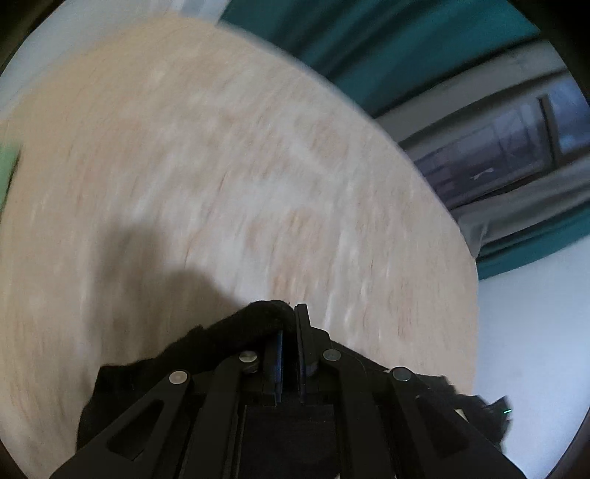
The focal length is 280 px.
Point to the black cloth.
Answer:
(236, 328)

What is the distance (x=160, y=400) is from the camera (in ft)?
0.181

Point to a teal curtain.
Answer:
(387, 48)

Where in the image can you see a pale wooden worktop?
(229,155)

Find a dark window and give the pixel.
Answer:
[516,147]
